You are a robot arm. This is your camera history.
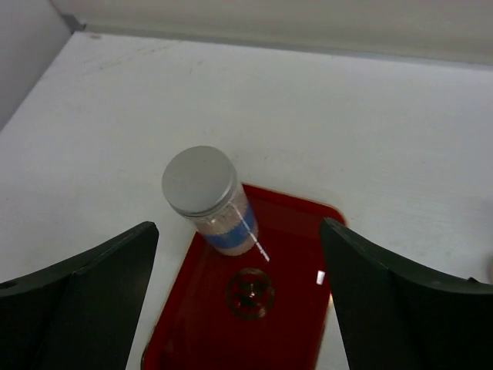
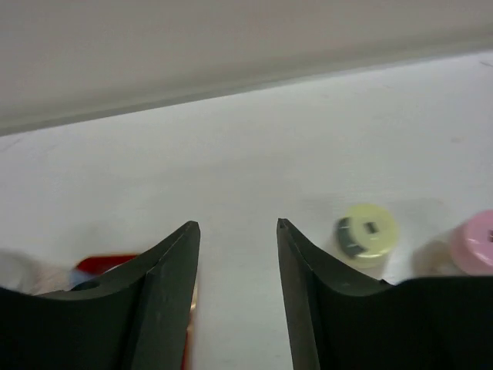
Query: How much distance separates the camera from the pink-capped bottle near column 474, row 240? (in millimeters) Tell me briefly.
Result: About 218 millimeters.
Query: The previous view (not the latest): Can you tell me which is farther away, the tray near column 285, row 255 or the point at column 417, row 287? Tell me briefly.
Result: It's the tray near column 285, row 255.
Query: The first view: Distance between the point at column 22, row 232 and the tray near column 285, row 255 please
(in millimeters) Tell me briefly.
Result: 367 millimeters or so.
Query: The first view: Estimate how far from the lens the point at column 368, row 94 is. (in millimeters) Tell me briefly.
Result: Looks like 425 millimeters.
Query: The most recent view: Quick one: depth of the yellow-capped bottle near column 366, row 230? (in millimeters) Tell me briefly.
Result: 238 millimeters or so.
